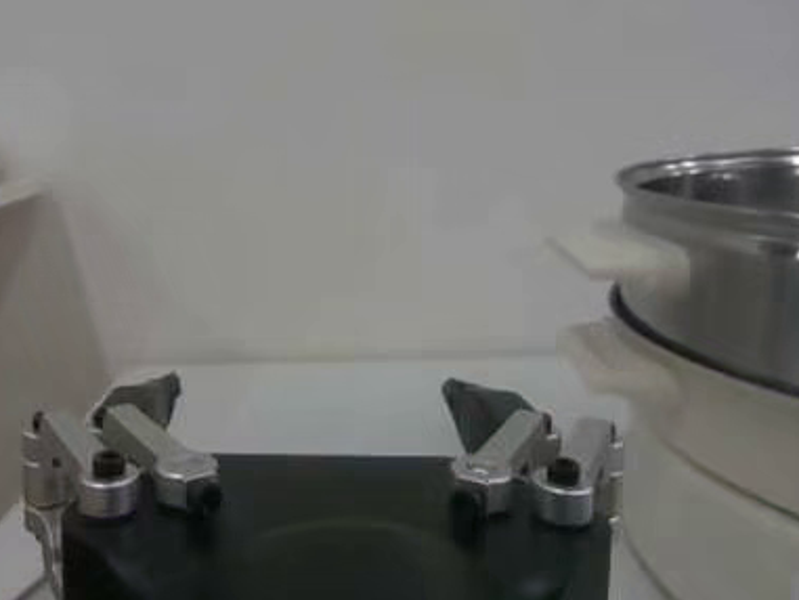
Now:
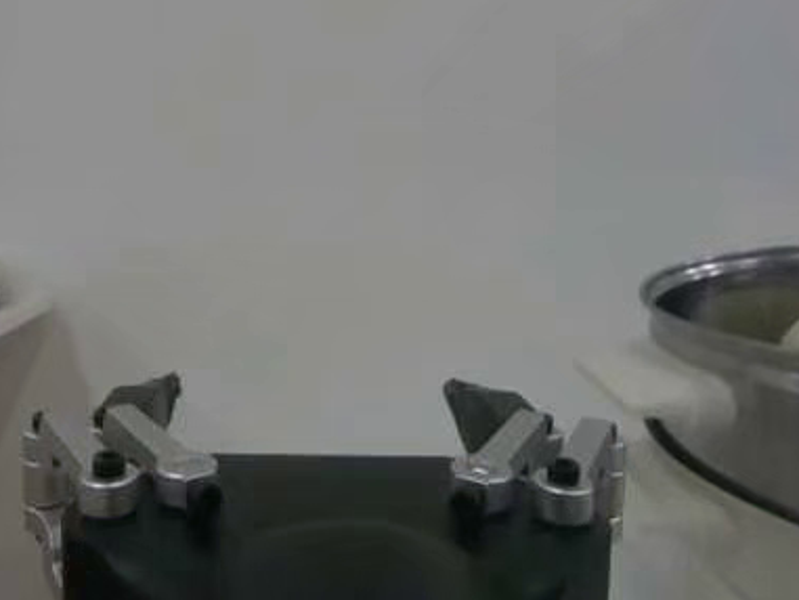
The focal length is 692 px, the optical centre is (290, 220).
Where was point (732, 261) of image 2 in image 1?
[712, 160]
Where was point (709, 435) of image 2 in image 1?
[666, 299]
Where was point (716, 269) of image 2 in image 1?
[695, 167]
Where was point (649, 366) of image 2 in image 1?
[615, 239]
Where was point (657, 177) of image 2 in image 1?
[653, 87]
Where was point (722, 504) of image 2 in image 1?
[670, 367]
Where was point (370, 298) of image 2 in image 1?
[358, 196]
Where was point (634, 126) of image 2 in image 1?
[635, 34]
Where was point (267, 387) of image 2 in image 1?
[253, 278]
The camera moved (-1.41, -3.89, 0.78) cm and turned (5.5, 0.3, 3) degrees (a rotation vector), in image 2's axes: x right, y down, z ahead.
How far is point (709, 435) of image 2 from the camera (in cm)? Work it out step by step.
Match in image 1: (666, 299)
Lens distortion: small
Without the rotation = (666, 299) rotated by (-5.5, -0.3, -3) degrees = (672, 347)
Disparity in y = 347 − 435 = -88 px
Pixels from centre = 347 − 220 = 127 px
Depth = (focal length × move down − pixels from centre × move ahead) / disparity = (692 × (-3.89) − 127 × 0.78) / (-88) = (-2691.88 − 99.06) / (-88) = -2790.94 / (-88) = 31.7 cm
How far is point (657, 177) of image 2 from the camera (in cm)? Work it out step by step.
Match in image 1: (653, 87)
Lens distortion: small
Without the rotation = (653, 87) rotated by (-5.5, -0.3, -3) degrees = (637, 137)
Disparity in y = 137 − 177 = -40 px
Pixels from centre = 137 − 220 = -83 px
Depth = (focal length × move down − pixels from centre × move ahead) / disparity = (692 × (-3.89) − (-83) × 0.78) / (-40) = (-2691.88 − (-64.74)) / (-40) = -2627.14 / (-40) = 65.7 cm
